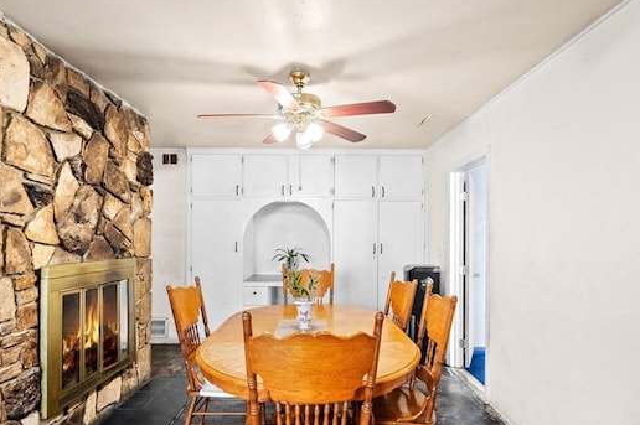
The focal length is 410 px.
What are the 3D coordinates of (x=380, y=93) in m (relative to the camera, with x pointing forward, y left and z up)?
(3.04, -0.44, 0.88)

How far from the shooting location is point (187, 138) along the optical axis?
456cm

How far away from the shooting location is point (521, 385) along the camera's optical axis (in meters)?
2.69

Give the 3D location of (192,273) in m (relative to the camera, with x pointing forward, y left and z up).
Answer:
(5.00, 1.58, -0.76)

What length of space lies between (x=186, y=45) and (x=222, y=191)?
2892 millimetres

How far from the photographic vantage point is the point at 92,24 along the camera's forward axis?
6.70 ft

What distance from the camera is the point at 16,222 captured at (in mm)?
2047

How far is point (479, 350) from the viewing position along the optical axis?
4689 mm

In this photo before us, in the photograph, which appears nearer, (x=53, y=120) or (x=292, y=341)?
(x=292, y=341)

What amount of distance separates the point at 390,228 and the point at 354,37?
3177 millimetres

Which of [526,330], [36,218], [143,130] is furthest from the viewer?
[143,130]

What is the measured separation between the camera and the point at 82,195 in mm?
2652

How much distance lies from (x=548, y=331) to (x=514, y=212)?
0.83m

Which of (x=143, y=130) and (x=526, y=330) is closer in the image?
(x=526, y=330)

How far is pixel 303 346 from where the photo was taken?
1.44 meters

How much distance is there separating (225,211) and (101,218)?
85.5 inches

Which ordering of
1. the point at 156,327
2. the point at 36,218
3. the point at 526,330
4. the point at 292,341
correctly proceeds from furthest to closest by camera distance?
the point at 156,327 > the point at 526,330 > the point at 36,218 > the point at 292,341

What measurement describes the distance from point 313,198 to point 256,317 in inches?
93.9

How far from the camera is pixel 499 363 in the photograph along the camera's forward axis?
3.03 m

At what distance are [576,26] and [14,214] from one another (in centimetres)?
298

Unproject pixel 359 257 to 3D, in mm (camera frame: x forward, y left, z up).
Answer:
(5046, -481, -556)

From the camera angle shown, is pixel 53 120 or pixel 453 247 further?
pixel 453 247

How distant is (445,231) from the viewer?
4356 millimetres
